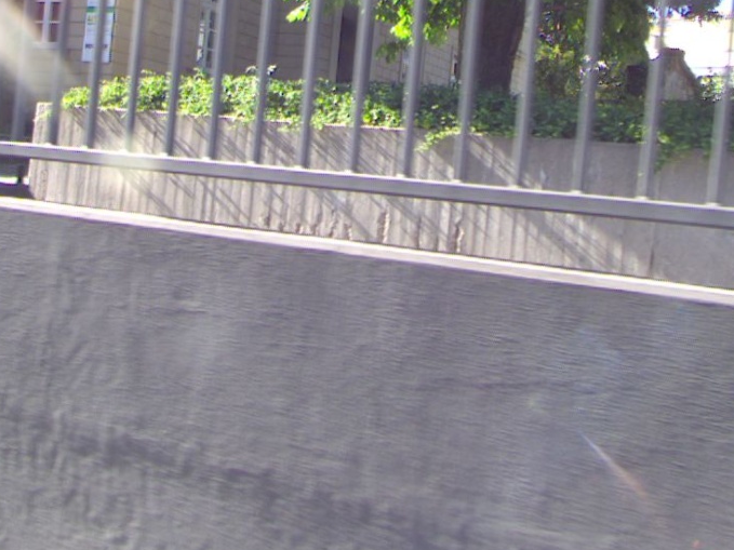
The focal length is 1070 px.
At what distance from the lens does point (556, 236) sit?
7822 millimetres

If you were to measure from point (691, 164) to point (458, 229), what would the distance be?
66.8 inches

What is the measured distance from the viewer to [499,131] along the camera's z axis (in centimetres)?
824

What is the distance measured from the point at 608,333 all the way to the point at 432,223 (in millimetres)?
2168

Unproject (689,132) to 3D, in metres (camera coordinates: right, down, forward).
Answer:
(2.26, -0.99, 7.81)

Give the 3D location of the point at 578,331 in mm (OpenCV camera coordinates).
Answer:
(1165, 294, 6188)

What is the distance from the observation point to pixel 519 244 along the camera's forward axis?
26.1 ft

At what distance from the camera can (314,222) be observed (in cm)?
863

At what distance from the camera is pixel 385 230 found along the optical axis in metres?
8.29

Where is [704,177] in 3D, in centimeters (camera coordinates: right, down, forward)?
(224, -64, 741)

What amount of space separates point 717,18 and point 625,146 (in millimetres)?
15253

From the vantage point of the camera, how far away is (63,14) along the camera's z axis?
276 cm

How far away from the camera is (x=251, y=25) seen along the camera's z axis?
77.1 ft

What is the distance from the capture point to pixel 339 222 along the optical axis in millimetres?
8523

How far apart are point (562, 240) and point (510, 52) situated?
3.89 meters

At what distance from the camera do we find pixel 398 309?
251 inches
